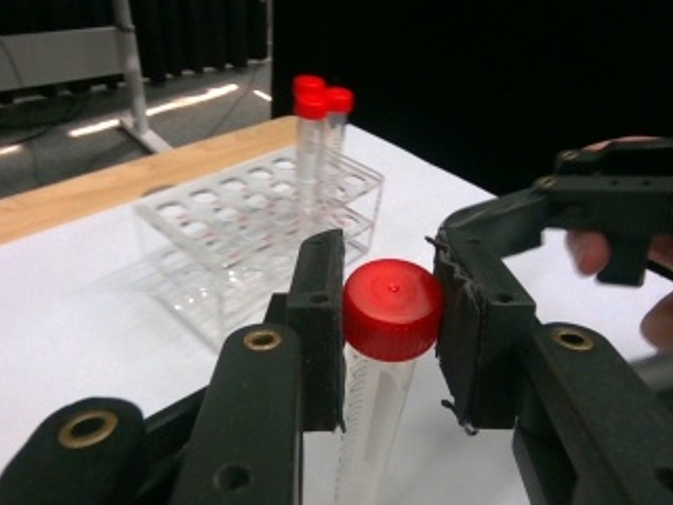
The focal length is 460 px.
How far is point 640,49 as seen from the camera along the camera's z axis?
2.465 ft

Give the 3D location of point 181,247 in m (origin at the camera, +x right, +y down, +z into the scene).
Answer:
(-0.087, -0.003, 0.260)

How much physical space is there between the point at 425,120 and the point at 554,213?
1.08m

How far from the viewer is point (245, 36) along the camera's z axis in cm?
238.8

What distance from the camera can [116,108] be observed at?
1941 millimetres

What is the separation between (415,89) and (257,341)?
1.22 meters

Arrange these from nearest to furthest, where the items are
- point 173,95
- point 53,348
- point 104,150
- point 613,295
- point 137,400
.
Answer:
point 137,400 < point 53,348 < point 613,295 < point 104,150 < point 173,95

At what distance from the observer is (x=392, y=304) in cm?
8.6

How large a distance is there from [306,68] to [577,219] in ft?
4.61

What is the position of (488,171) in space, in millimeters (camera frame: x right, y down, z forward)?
(362, -192, 1075)

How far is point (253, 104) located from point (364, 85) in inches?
37.37

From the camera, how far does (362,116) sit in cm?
140.8

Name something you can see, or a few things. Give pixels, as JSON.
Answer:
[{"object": "clear tube", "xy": [392, 308]}]

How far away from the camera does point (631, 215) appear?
16.4 centimetres

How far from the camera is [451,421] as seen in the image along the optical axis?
10.59 inches

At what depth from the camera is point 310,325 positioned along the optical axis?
0.07m

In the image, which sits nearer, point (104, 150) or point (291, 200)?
point (291, 200)

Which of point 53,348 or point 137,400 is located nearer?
point 137,400
